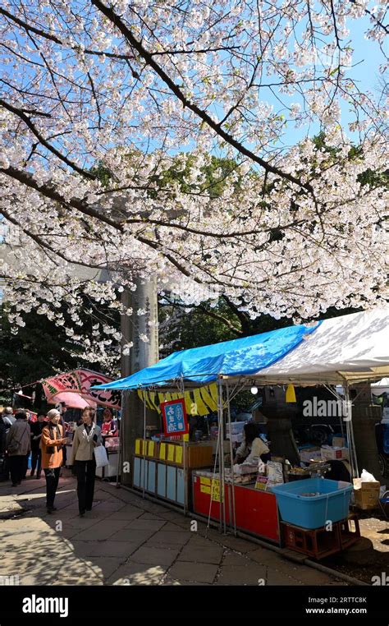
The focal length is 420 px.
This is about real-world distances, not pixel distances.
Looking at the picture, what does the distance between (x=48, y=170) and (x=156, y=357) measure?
6791 mm

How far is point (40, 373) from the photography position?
62.0ft

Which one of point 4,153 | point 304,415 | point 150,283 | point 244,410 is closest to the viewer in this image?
point 4,153

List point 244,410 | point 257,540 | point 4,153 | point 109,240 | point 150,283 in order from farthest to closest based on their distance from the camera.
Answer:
point 244,410 > point 150,283 > point 109,240 > point 257,540 > point 4,153

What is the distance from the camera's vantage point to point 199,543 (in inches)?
242

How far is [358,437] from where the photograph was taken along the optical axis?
992 cm

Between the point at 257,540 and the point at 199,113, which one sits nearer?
the point at 199,113

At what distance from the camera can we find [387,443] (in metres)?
12.2

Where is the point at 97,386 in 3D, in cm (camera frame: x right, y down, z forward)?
(-241, 182, 1050)

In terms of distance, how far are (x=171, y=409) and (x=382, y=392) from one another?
10.2 meters

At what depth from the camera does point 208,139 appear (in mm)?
5512

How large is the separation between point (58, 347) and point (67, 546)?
1377 cm

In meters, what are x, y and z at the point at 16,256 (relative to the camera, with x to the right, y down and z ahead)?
(-3.85, -1.22, 9.20)

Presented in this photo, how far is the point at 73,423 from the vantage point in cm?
1588

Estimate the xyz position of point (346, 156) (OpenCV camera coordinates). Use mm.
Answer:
(1904, -1955, 5309)

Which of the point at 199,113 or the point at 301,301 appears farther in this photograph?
the point at 301,301

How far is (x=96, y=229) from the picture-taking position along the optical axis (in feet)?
22.6

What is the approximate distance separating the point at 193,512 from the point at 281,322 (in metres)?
9.22

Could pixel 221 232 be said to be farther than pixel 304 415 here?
No

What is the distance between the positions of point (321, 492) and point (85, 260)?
235 inches

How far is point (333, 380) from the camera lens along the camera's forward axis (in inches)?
305

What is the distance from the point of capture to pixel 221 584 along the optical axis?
468 cm

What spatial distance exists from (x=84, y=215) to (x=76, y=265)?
5638 mm
